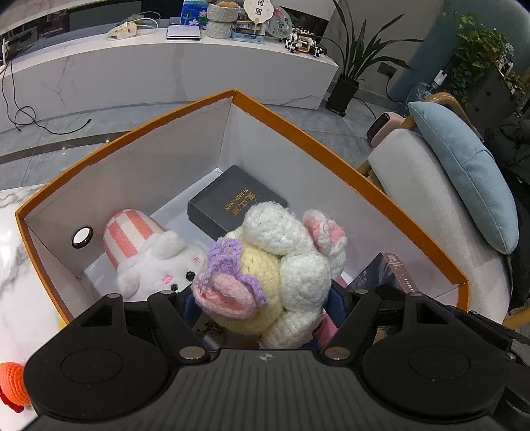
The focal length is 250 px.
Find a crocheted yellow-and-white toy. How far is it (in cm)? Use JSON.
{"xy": [284, 251], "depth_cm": 11.7}
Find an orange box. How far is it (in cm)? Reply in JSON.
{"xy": [316, 145], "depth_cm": 19.9}
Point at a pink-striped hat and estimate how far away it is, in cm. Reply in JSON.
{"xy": [128, 235], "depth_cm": 16.2}
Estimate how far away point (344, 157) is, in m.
1.094
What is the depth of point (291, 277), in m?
0.112
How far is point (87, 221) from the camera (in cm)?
15.9
